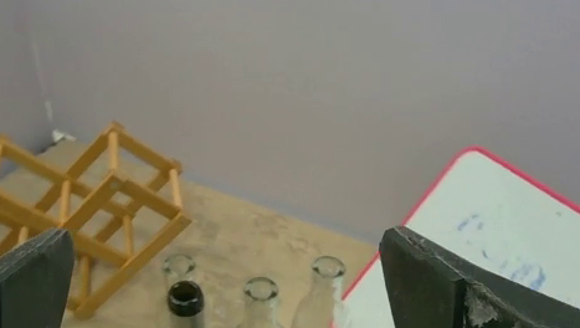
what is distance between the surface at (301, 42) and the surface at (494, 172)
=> Approximately 31.4 centimeters.
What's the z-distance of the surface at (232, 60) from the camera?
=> Approximately 84.4 centimeters.
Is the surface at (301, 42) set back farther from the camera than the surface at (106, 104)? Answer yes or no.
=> No.
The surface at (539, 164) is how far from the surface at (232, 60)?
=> Approximately 45.4 centimeters.
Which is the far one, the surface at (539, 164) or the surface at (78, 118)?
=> The surface at (78, 118).
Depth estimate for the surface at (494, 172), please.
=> Approximately 64.9 centimeters.
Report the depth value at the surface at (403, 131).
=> Approximately 77.9 centimeters.
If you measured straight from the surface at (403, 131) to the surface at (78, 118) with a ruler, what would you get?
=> Approximately 66.9 centimeters.
